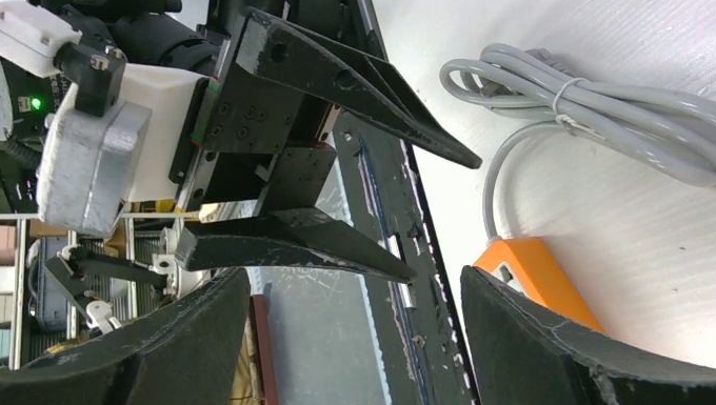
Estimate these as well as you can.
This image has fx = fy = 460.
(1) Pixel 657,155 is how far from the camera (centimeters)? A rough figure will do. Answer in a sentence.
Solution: Pixel 657,155 appears at a camera distance of 18 centimetres.
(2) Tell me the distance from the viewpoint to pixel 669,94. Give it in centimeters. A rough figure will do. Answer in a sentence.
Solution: Pixel 669,94 sits 18 centimetres from the camera.
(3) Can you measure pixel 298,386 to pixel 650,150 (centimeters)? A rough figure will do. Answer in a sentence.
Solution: As the crow flies, pixel 298,386 to pixel 650,150 is 57 centimetres.
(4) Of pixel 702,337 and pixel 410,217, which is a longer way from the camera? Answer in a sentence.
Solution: Checking pixel 702,337 against pixel 410,217, the farther from the camera turns out to be pixel 410,217.
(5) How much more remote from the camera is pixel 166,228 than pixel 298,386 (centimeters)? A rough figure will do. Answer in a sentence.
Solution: Behind pixel 298,386, at a greater camera distance, sits pixel 166,228, by 316 centimetres.
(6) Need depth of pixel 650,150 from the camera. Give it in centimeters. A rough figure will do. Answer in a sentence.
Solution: Pixel 650,150 is at a depth of 18 centimetres.
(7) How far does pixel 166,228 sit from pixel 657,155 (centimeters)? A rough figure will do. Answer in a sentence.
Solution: In the real scene, pixel 657,155 and pixel 166,228 are separated by 401 centimetres, point to point.
